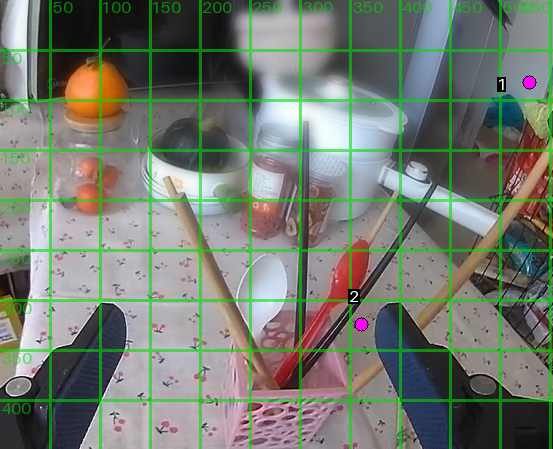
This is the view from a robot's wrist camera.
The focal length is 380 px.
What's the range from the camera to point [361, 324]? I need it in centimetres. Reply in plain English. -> Approximately 43.8 cm.
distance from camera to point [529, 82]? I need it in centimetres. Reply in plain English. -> Looks like 253.6 cm.
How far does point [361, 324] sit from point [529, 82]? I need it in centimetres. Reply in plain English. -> About 322.1 cm.
